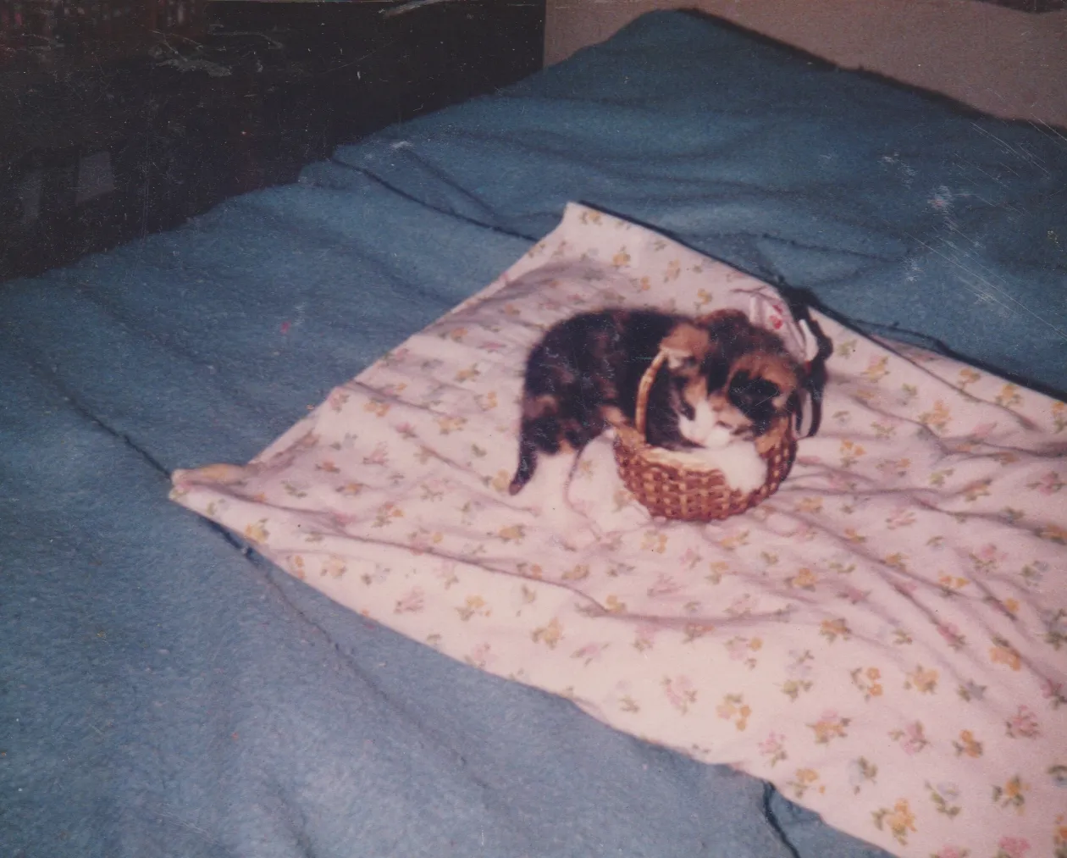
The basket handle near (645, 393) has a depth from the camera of 61.2 cm.
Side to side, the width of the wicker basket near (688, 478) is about 12.0 cm.
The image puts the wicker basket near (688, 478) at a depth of 61.8 cm.
